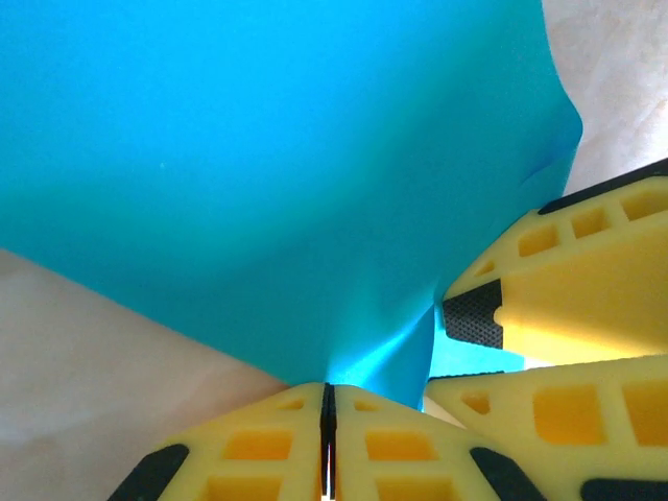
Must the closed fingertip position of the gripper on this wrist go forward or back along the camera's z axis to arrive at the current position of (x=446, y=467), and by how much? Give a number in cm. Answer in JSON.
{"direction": "back", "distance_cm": 3.5}

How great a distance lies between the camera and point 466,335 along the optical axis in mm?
112

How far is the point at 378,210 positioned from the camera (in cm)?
8.4

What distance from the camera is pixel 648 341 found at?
0.318 ft

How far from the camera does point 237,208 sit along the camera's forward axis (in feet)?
0.222

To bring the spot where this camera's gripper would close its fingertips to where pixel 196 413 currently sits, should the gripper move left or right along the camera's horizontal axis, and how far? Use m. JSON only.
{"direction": "left", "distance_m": 0.026}

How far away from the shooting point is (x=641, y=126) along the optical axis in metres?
0.134

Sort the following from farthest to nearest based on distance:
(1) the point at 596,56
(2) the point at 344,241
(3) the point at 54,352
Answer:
(1) the point at 596,56 → (2) the point at 344,241 → (3) the point at 54,352

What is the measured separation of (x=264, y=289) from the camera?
7.6cm

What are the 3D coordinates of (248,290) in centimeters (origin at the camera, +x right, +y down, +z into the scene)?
(-1.4, 0.7, 7.4)

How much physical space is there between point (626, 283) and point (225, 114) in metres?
0.091

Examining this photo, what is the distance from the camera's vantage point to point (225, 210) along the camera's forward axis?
67mm

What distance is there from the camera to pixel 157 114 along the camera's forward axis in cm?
5.6

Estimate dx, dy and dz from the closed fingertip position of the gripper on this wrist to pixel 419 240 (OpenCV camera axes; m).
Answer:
(0.020, -0.037, 0.000)

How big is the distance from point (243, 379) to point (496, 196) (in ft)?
0.244

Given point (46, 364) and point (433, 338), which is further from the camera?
point (433, 338)

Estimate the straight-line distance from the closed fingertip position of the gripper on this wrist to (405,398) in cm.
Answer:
2.8

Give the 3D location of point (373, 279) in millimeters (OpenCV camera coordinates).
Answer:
(10, 6, 90)

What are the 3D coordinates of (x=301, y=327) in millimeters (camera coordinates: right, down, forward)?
(-5, 15, 84)

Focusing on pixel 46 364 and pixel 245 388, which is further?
pixel 245 388

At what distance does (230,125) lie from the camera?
2.46 inches

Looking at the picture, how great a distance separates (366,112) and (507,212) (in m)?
0.054

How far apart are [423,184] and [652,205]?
2.11 inches

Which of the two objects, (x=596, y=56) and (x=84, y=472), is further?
(x=596, y=56)

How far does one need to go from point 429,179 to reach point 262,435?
6.1 cm

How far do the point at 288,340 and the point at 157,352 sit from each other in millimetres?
25

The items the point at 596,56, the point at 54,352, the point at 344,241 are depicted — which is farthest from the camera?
the point at 596,56
